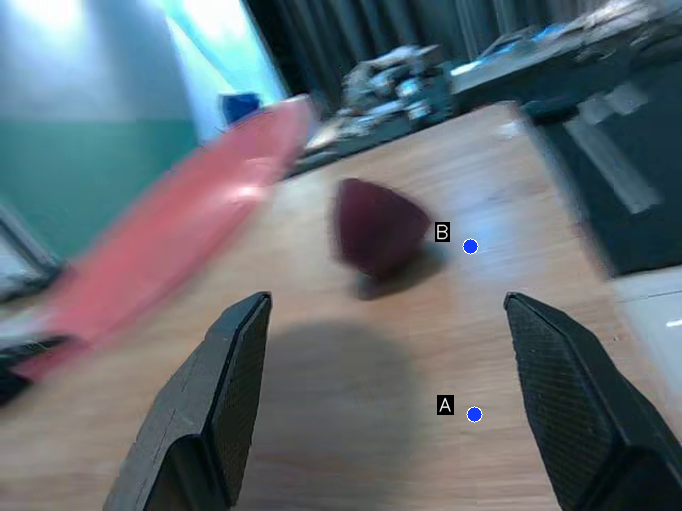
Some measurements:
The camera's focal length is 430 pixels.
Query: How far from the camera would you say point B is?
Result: 350 mm
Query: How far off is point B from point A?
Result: 164 mm
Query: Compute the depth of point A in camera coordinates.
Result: 216 mm
